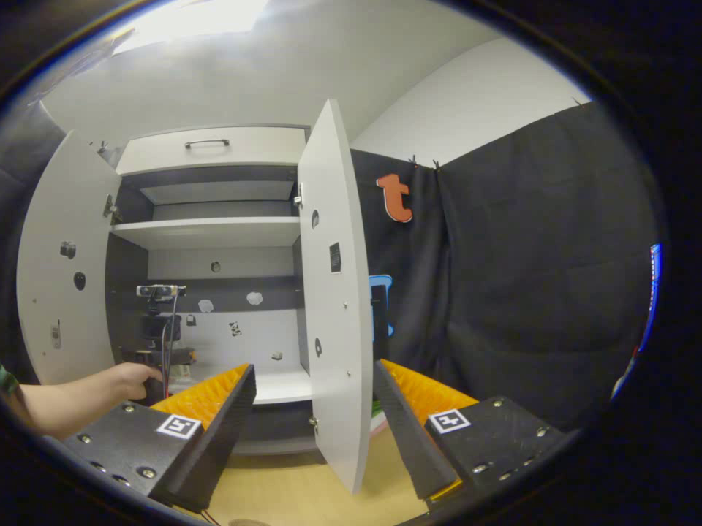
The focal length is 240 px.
[request] please estimate depth for the surface at 250,226
(Unit: centimeters)
[reply] 48.2cm
[request] How distant is the surface at 200,105 from the surface at 215,348 (centimeters)?
[reply] 215.0cm
[request] Can you tell how far the surface at 352,351 is from the camera (centimeters)?
[reply] 25.3cm
[request] What's the z-distance of the surface at 215,348 from the camera (centimeters)?
[reply] 60.7cm
[request] Tell me the distance from the viewpoint to the surface at 172,239. (Unit: centimeters)
[reply] 48.3cm
[request] In this picture, how far from the camera is the surface at 358,101 (centimeters)?
[reply] 174.2cm
[request] Work out how far the surface at 193,104 is from the camera's viewpoint. (Unit: centimeters)
[reply] 121.4cm
